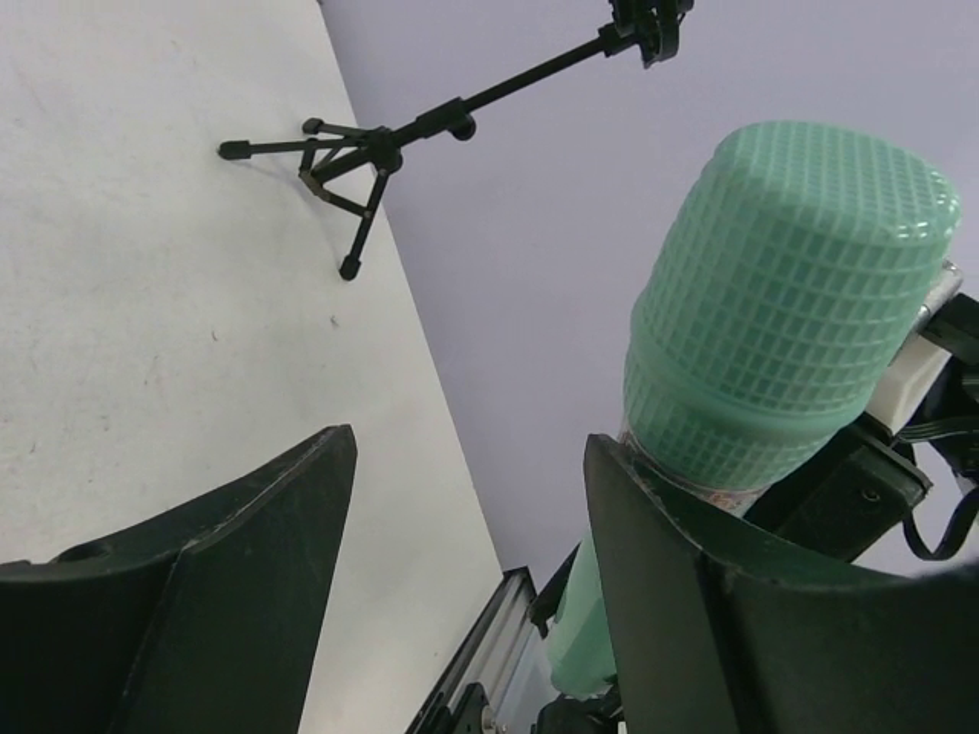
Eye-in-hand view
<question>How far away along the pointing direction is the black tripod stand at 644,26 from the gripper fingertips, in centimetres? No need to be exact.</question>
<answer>28</answer>
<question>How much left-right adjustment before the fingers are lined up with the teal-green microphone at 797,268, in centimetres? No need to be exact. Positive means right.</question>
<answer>5</answer>
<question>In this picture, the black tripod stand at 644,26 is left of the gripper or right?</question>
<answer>right</answer>
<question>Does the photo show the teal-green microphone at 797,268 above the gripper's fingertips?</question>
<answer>yes</answer>
